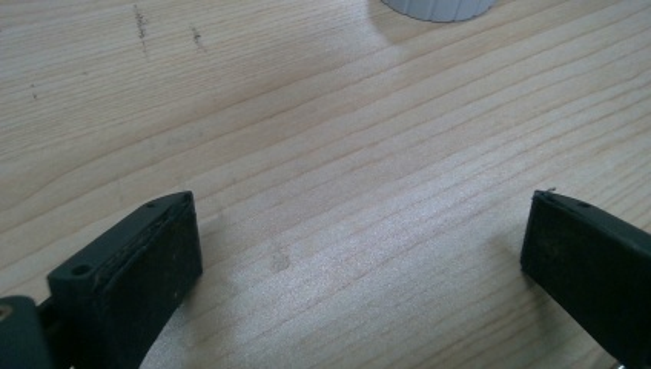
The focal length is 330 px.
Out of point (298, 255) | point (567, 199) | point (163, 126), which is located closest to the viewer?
point (567, 199)

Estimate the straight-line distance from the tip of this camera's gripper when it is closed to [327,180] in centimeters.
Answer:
1.4

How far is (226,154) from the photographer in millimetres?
111

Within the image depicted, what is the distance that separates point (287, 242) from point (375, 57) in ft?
0.265

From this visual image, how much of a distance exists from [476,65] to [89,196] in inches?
5.70

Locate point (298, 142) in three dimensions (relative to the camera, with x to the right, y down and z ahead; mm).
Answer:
(-9, -14, 114)

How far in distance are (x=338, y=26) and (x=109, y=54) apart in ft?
0.307

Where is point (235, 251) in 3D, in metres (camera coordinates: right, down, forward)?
(-0.026, 0.019, 0.097)

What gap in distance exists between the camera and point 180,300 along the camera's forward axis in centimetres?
7.5

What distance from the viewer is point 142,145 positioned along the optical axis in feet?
0.371

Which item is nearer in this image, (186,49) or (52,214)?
(52,214)

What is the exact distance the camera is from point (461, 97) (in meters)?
0.122

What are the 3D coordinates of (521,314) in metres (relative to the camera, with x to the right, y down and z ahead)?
(0.052, 0.035, 0.089)

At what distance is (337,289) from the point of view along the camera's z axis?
3.61 inches

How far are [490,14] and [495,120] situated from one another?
5.8 centimetres

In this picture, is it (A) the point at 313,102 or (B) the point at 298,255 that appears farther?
(A) the point at 313,102

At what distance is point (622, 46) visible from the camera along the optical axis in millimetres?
134

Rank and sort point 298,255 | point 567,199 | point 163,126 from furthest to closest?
point 163,126 → point 298,255 → point 567,199

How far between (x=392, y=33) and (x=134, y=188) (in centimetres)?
11.4

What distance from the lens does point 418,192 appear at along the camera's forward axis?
105 mm

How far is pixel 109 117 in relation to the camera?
4.67 inches

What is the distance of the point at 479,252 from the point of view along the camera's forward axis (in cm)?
9.6

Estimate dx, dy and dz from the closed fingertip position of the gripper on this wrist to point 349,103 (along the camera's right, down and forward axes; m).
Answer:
(-0.001, -0.037, 0.007)

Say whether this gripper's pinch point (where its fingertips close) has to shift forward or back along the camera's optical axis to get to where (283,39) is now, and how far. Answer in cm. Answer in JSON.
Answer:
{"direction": "forward", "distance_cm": 2.3}

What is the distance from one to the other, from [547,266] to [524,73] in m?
0.084

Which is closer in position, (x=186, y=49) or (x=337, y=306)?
(x=337, y=306)

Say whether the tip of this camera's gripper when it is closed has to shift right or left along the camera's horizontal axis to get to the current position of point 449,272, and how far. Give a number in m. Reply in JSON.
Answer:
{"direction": "right", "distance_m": 0.025}
